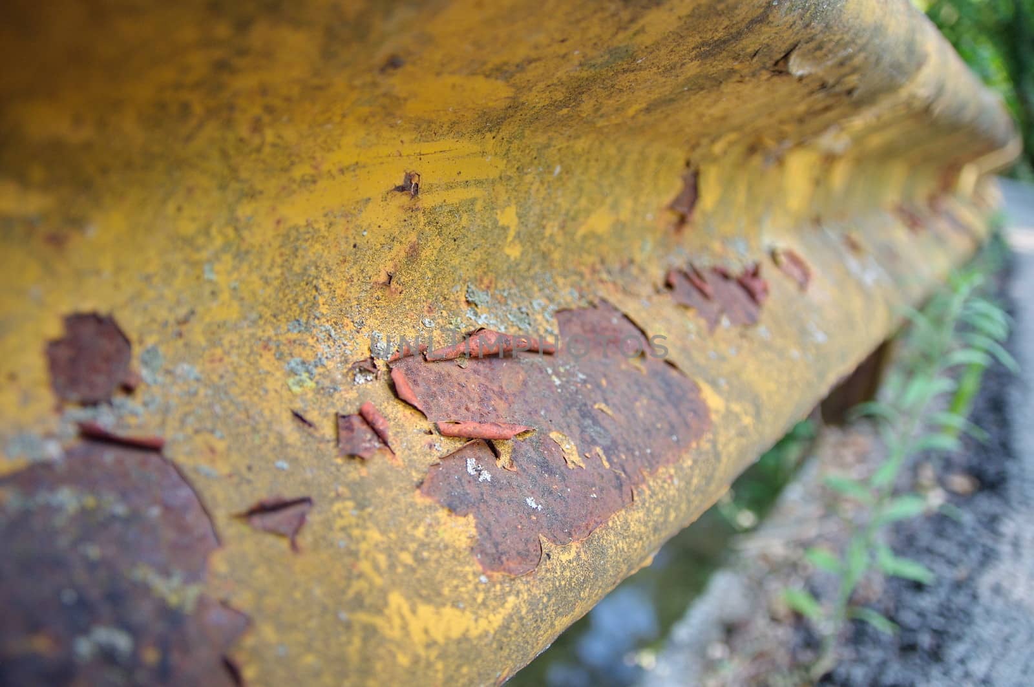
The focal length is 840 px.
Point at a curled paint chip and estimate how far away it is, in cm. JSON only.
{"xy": [491, 346], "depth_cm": 23.7}
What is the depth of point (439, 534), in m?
0.19
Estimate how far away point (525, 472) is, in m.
0.21
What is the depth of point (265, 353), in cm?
19.1
